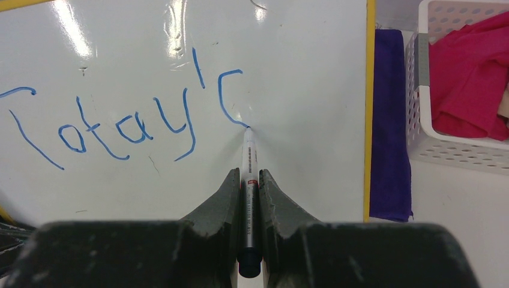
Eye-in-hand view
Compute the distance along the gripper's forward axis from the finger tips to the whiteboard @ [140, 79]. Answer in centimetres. Around 8 cm forward.
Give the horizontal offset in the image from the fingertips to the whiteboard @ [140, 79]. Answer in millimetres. I'd say 81 mm to the left.
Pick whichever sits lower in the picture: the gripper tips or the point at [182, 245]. In the picture, the point at [182, 245] appears lower than the gripper tips.
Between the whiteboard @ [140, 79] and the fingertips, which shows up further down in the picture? The fingertips are further down in the picture.
